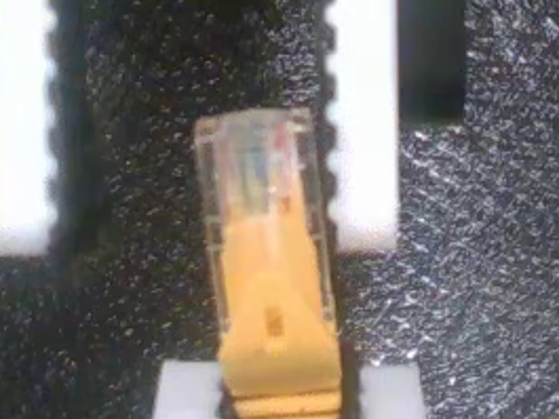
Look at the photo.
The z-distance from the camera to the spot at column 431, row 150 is 19.0 inches.
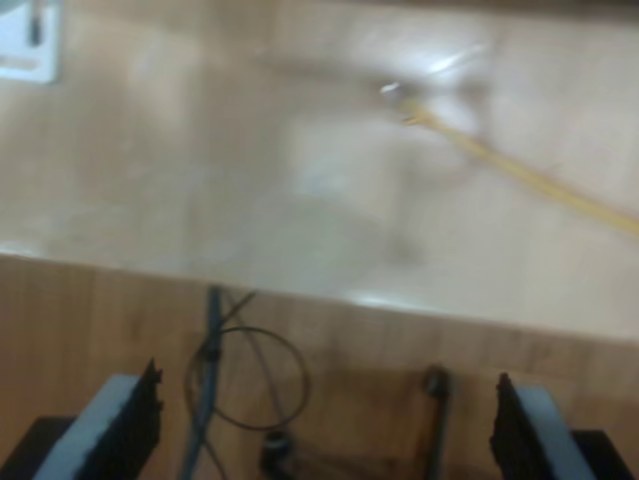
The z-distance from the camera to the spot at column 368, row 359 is 39.5 inches.
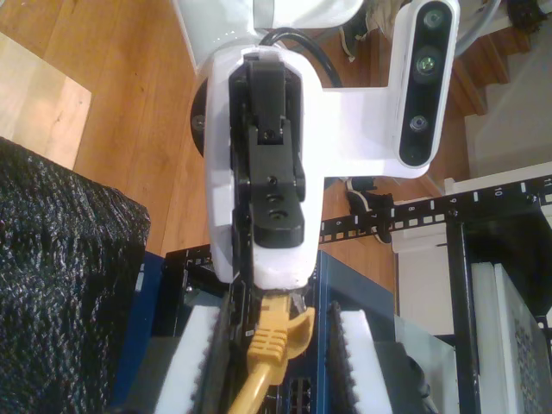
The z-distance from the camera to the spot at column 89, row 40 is 69.9 inches.
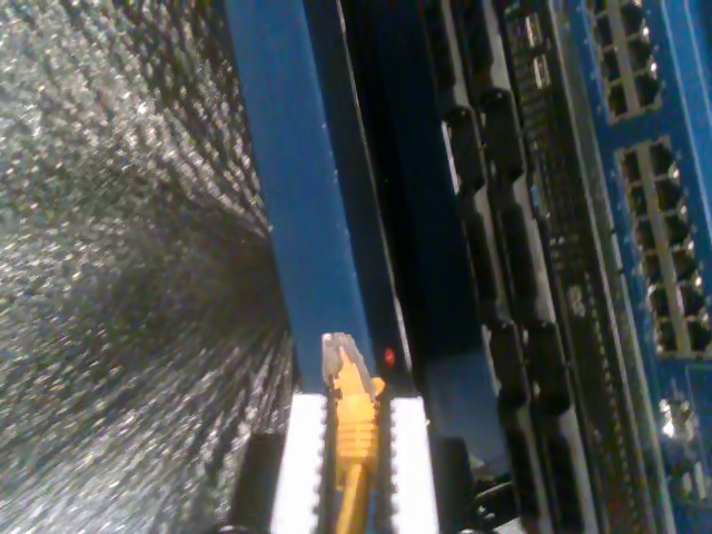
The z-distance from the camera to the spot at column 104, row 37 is 14.4 inches.
